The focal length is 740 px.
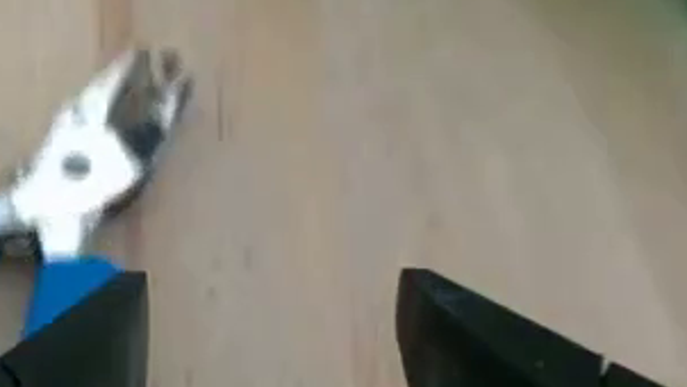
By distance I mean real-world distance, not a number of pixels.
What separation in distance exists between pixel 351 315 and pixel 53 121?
3.38 inches

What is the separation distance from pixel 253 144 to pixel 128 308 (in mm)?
108

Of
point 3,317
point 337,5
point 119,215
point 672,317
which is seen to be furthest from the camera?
point 337,5

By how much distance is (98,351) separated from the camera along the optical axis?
75 millimetres

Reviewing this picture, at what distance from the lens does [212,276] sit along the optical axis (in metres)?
0.167

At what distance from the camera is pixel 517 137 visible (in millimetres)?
230

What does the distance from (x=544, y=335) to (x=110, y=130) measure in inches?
4.42

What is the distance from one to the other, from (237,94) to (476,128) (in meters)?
0.072

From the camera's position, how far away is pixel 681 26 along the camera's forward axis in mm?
297

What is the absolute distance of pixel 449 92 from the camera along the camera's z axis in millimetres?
231

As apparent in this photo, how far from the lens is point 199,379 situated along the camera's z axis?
153 mm

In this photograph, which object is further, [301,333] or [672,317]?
[672,317]

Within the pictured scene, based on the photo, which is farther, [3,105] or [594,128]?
[594,128]

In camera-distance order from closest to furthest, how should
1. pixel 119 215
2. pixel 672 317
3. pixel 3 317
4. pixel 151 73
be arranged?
pixel 3 317 < pixel 119 215 < pixel 151 73 < pixel 672 317

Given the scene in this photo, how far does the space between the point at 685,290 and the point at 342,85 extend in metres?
0.108

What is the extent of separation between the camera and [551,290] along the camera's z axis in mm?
202

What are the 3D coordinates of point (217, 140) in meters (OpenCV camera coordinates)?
(-0.033, -0.014, 0.189)

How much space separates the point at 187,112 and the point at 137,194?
0.032 metres

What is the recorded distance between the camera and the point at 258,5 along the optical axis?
222 millimetres

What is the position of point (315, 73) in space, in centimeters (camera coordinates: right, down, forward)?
(-0.9, -3.5, 21.4)

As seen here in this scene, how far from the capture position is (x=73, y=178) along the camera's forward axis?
6.09 inches

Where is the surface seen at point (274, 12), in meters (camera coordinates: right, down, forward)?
(-0.022, -0.055, 0.223)

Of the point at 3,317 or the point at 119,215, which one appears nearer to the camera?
the point at 3,317
